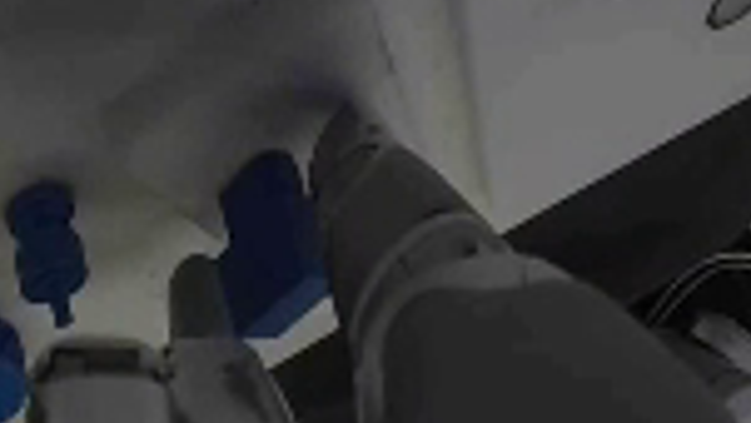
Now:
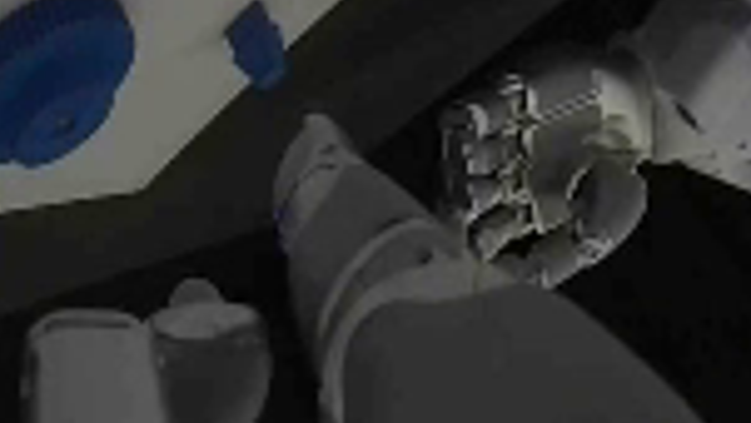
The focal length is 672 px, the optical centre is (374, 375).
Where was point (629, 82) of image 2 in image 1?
out of view
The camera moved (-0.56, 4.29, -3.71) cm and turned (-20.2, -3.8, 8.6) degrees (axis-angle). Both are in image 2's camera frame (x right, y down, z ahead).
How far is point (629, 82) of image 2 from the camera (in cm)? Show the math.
Match in image 1: out of view, so can't triangulate
Depth by eye: about 36.5 cm
